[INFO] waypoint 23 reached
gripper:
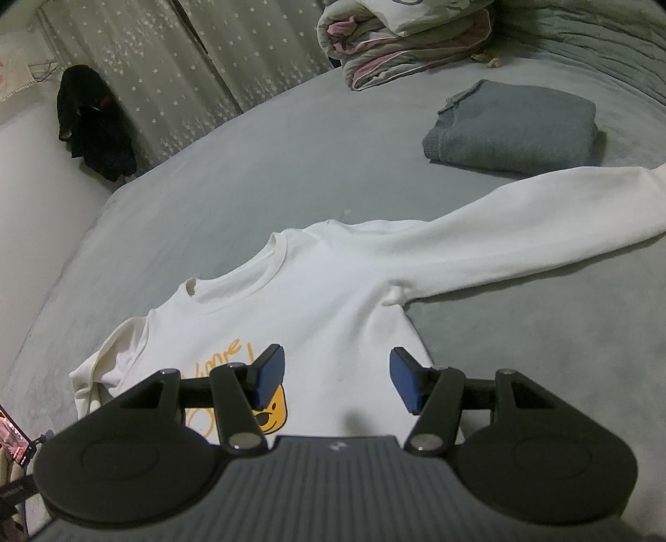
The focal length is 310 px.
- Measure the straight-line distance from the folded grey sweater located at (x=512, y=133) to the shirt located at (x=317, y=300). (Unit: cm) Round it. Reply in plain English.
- Straight line: 27 centimeters.
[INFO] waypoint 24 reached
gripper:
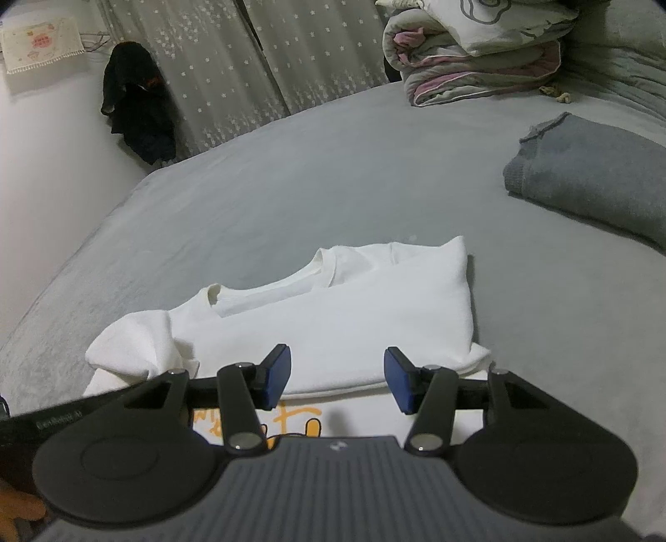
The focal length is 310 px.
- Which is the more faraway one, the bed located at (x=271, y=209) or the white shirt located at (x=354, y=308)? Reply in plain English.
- Probably the bed.
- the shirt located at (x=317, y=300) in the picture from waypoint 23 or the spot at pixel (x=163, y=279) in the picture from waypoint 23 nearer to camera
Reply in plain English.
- the shirt located at (x=317, y=300) in the picture from waypoint 23
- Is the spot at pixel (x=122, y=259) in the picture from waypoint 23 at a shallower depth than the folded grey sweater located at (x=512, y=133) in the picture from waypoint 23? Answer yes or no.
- no
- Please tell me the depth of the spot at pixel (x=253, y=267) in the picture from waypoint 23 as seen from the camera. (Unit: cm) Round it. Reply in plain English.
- I'd say 34 centimeters.
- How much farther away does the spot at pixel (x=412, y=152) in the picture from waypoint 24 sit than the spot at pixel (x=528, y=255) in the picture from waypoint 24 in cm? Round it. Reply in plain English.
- Around 23 centimeters deeper.
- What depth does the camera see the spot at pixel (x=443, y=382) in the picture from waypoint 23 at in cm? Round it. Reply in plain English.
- 9 centimeters, roughly.
